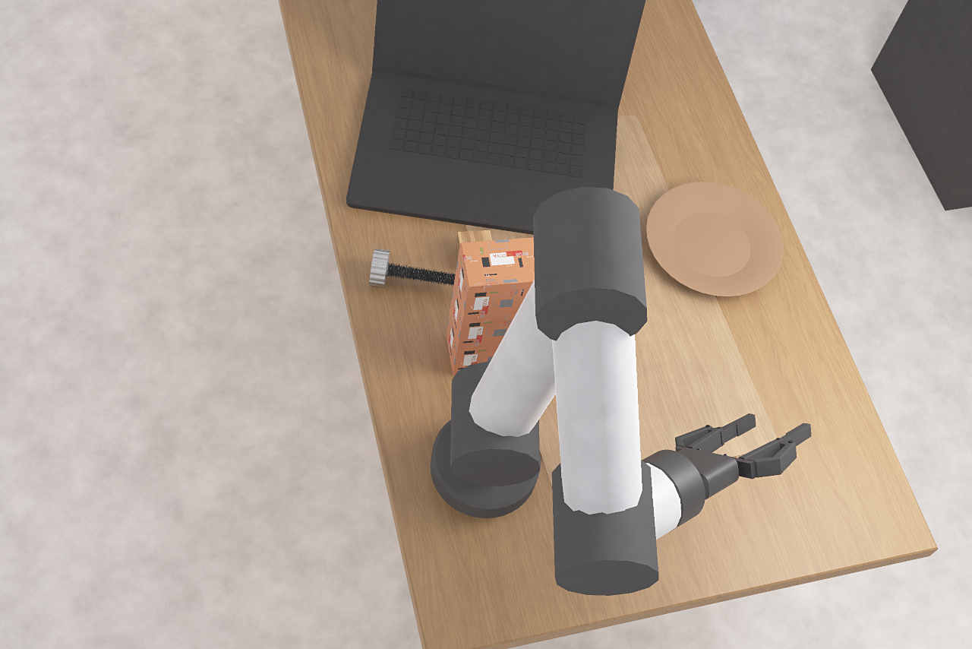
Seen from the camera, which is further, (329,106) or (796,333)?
(329,106)

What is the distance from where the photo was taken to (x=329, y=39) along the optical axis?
1765 mm

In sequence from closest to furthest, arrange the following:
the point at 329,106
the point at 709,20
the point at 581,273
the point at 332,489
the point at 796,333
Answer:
the point at 581,273 < the point at 796,333 < the point at 329,106 < the point at 332,489 < the point at 709,20

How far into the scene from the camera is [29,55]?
248.0 centimetres

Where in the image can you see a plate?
[714,239]

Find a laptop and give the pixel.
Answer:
(490,106)

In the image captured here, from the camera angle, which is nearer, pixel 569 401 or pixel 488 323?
pixel 569 401

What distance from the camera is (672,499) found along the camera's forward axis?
1166mm

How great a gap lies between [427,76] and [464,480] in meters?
0.65

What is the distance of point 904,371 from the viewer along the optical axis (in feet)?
7.59

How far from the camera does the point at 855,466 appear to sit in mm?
1497

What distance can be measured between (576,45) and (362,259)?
1.382ft

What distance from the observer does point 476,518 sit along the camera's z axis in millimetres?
1408

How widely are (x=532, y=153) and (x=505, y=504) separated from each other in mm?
530

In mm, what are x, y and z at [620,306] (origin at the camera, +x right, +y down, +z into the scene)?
(114, -15, 1033)

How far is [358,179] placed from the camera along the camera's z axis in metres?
1.62

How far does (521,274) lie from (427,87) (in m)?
0.49

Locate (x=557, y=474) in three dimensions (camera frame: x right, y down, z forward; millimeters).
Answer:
(68, 143, 1164)

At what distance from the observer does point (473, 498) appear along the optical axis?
1382 millimetres
